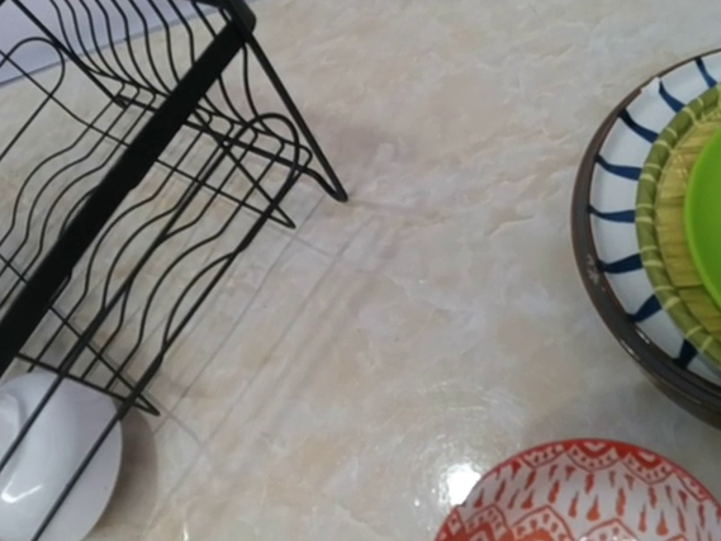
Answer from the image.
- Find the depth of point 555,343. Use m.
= 0.308
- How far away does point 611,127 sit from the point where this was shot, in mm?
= 316
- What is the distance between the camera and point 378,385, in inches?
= 13.2
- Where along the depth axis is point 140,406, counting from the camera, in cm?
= 38.0
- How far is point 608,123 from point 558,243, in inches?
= 2.7
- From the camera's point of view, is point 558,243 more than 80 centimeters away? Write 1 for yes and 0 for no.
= 0
